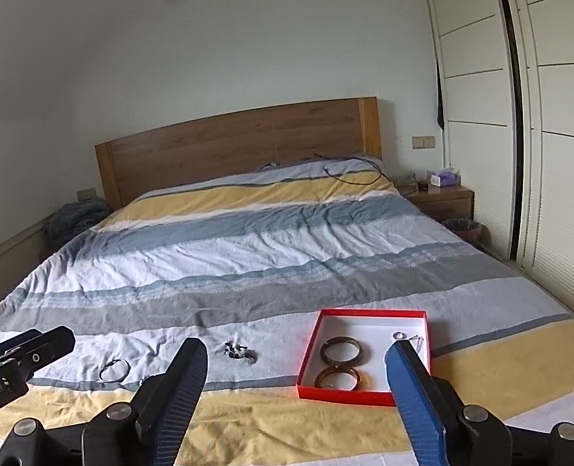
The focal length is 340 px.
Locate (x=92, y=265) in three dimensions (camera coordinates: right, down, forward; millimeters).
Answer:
(-790, 119, 1226)

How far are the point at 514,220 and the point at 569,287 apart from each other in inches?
19.77

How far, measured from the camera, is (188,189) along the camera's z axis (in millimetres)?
1829

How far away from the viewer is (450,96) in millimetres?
1952

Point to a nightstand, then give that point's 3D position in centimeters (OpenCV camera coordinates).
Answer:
(445, 199), at (94.3, -20.8, 188.8)

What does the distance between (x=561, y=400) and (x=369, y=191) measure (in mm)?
1391

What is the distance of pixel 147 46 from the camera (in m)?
1.909

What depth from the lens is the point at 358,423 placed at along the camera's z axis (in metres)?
0.425

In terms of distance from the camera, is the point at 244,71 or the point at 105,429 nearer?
the point at 105,429

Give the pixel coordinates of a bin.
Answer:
(466, 228)

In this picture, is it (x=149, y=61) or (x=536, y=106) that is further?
(x=149, y=61)

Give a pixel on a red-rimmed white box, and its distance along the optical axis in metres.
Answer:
(373,315), 0.631 metres

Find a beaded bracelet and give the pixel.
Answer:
(241, 351)

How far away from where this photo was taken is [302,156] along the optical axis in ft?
6.914

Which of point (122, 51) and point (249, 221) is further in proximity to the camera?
point (122, 51)

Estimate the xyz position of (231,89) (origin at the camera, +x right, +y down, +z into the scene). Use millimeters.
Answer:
(-353, -916, 2029)

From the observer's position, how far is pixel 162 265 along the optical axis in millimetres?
1104

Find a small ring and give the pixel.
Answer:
(398, 335)

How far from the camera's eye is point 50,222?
193.8cm

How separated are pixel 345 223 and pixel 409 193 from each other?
33.29 inches

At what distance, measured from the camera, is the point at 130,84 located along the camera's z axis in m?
1.974

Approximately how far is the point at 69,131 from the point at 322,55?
1826 millimetres
